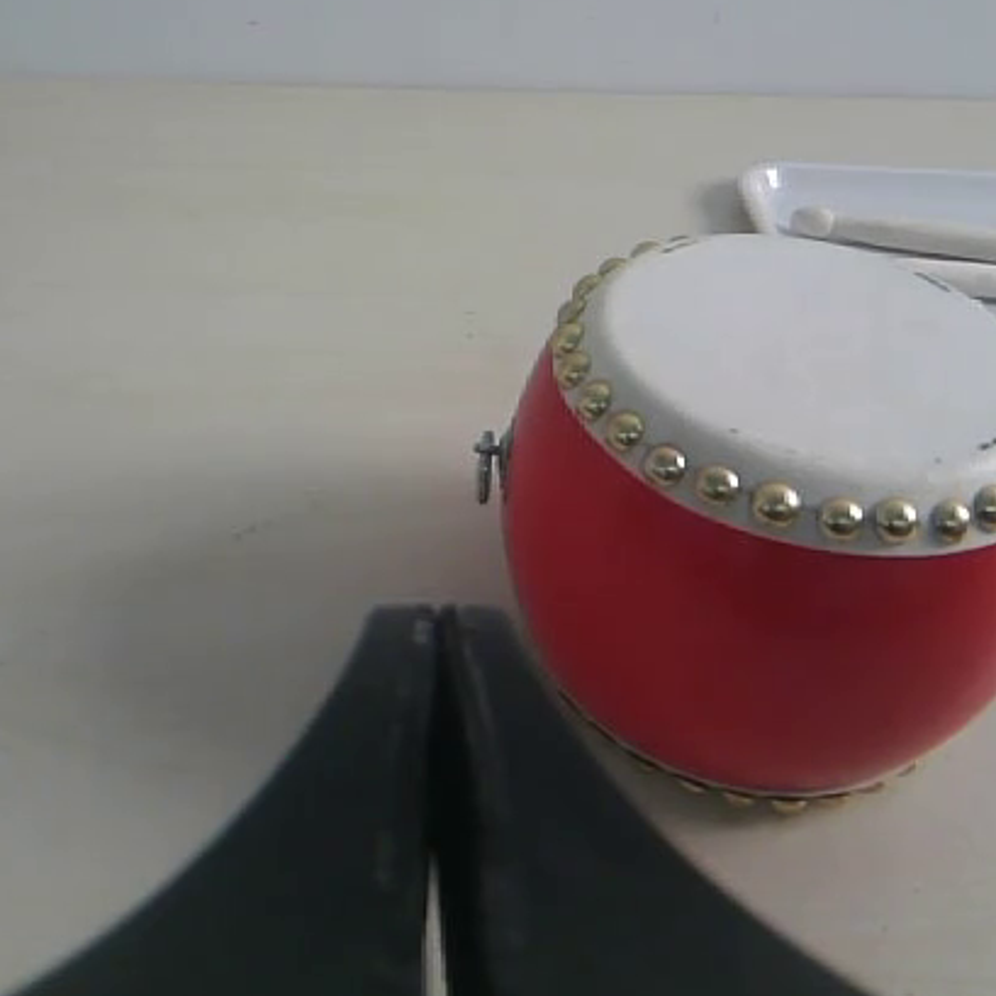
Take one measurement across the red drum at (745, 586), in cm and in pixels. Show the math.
Real size ~ 13.8 cm
Edge pixels: (662, 765), (895, 267)
Apparent size = sqrt((895 - 662)**2 + (765 - 267)**2) = 550 px
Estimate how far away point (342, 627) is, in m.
0.348
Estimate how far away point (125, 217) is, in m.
0.544
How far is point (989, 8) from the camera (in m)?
0.691
